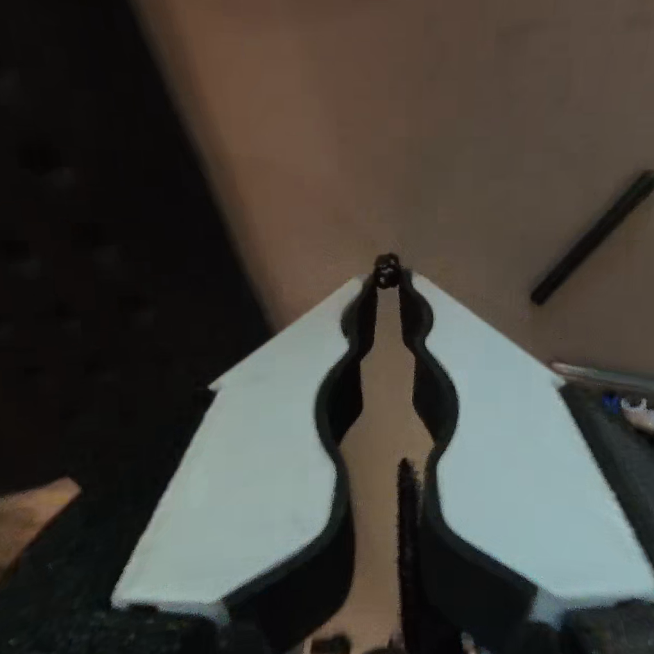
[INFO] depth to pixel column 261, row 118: 145 mm
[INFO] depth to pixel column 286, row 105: 141 mm
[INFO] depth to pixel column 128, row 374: 185 mm
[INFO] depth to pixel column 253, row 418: 90 mm
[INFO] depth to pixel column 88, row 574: 70 mm
